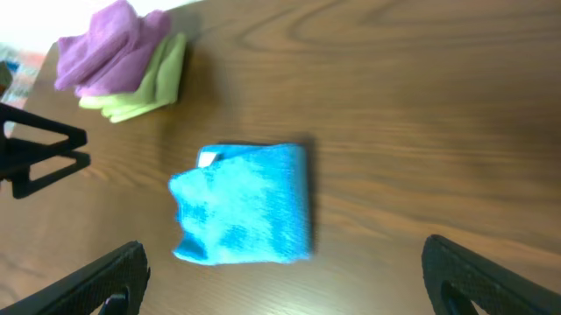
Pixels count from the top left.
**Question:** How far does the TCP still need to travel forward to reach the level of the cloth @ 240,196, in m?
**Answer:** 0.178

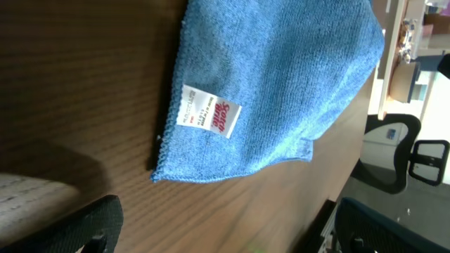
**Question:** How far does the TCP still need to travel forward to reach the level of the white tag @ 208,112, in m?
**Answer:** 0.048

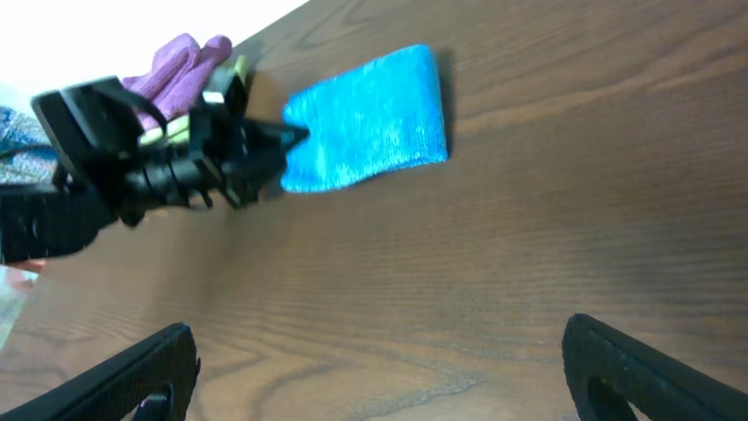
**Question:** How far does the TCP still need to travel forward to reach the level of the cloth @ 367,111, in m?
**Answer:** 0.279

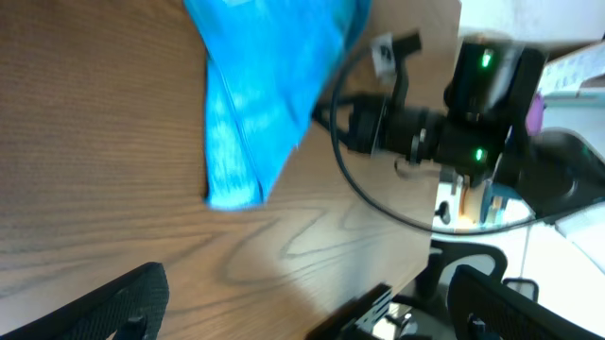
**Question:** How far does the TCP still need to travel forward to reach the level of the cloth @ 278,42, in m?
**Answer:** 0.276

